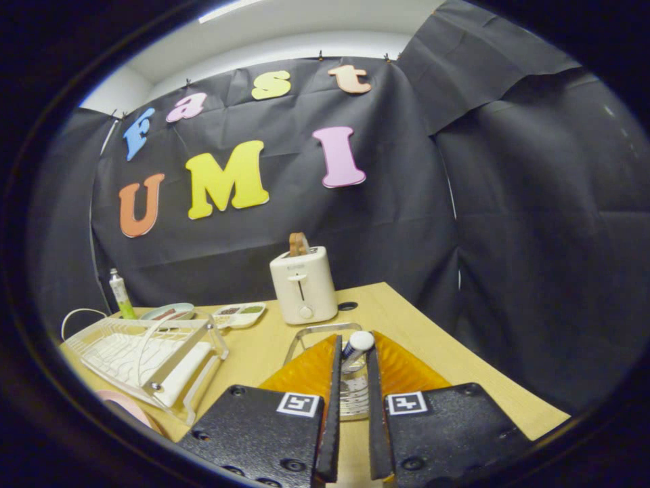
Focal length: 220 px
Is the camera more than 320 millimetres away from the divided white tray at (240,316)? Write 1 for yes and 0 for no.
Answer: 1
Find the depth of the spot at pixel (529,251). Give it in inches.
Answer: About 15.6 inches from the camera.
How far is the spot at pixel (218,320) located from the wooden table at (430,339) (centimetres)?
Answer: Estimated: 51.3 centimetres.
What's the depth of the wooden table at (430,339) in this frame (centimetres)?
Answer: 29.4 centimetres or so.
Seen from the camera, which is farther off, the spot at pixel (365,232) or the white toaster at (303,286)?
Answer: The spot at pixel (365,232) is the farther one.
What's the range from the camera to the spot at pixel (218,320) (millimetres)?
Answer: Close to 507 millimetres.
